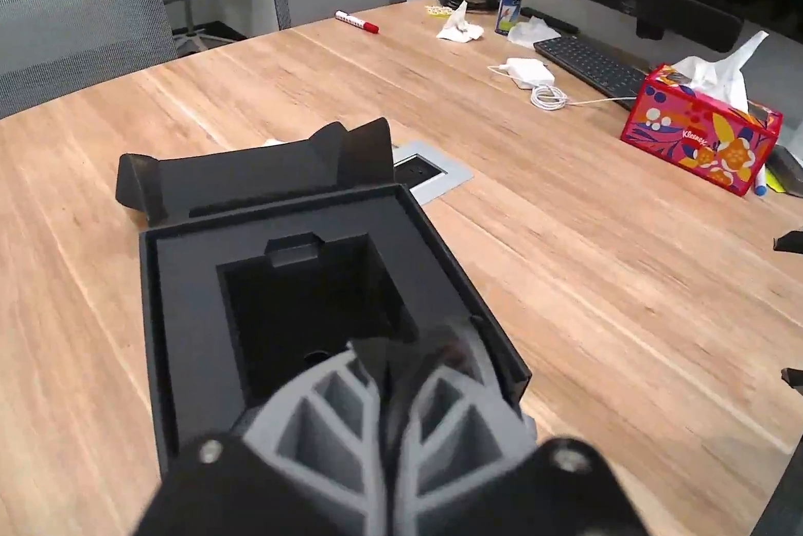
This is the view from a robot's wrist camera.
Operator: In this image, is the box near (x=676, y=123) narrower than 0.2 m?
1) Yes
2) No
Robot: 1
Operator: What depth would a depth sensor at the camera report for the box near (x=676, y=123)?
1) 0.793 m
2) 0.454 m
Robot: 1
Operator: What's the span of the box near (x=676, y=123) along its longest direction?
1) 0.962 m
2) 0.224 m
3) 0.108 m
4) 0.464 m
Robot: 2
